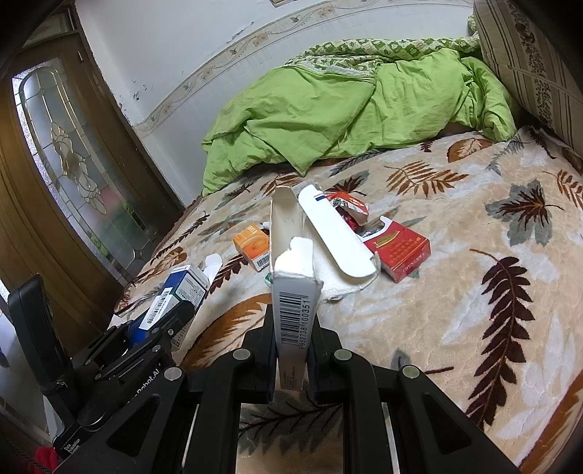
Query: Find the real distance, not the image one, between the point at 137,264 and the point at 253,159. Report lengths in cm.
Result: 74.5 centimeters
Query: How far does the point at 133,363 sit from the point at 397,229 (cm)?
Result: 28.6 centimeters
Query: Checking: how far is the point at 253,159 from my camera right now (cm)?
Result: 58.9 centimeters
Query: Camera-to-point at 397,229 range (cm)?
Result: 24.3 centimeters
